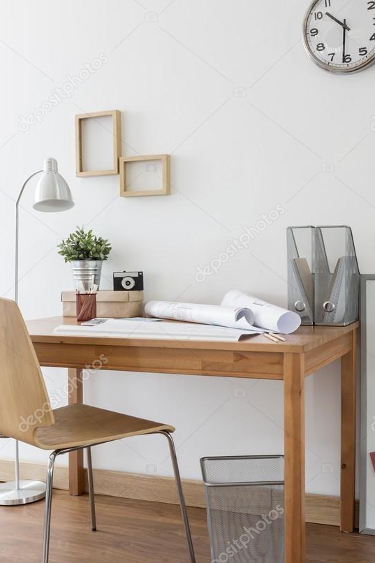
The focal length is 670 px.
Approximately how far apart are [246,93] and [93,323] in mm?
980

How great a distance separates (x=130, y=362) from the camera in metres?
1.86

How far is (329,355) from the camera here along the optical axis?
1.89 m

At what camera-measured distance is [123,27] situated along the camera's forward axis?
2585mm

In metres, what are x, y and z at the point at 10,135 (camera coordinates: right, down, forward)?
(-0.74, -0.61, 2.84)

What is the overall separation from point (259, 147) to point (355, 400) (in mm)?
929

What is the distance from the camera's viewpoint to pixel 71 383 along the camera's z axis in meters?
2.68

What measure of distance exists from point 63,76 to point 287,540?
1.96 m

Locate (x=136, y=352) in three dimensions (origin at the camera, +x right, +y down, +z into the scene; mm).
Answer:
(-140, 195, 1852)

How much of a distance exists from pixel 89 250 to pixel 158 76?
70 cm

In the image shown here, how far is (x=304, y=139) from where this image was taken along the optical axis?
228cm

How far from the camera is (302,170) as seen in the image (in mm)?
2285

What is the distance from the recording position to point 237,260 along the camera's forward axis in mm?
2401

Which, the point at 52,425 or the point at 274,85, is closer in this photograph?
the point at 52,425

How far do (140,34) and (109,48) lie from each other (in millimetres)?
142

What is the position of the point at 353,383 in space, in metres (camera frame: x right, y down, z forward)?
(0.54, 0.33, 2.17)

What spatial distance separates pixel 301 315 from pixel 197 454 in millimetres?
751

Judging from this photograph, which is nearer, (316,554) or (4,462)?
(316,554)

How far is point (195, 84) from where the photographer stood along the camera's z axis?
8.05ft

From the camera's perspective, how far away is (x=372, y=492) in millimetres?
2179

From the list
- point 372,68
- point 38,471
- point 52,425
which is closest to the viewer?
point 52,425

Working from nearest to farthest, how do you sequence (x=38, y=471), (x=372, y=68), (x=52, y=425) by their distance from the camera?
(x=52, y=425) < (x=372, y=68) < (x=38, y=471)
